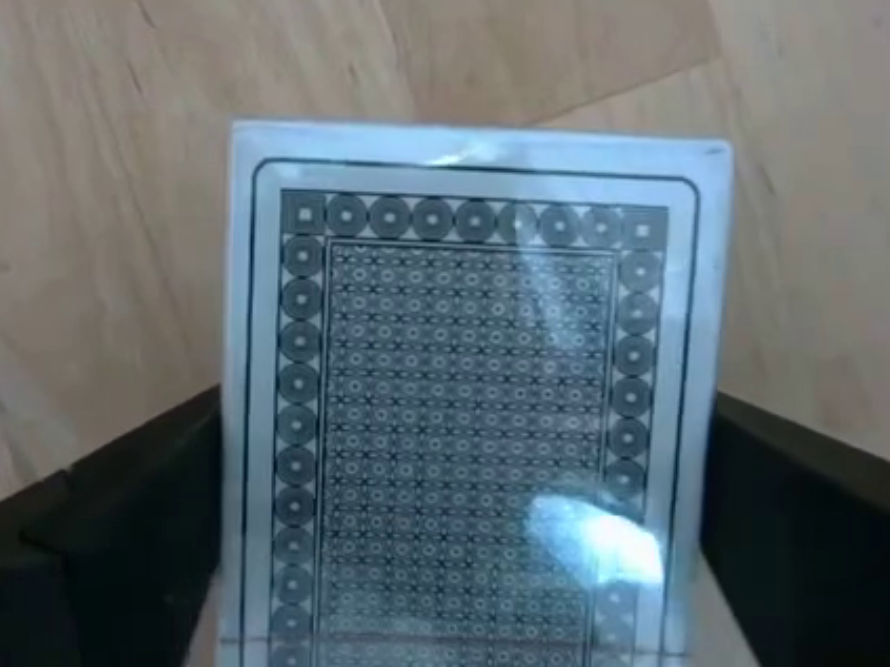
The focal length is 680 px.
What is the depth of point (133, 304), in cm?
10.5
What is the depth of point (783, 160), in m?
0.102
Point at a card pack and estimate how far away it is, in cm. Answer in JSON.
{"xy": [470, 434], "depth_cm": 8.9}
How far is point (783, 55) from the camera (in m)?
0.101
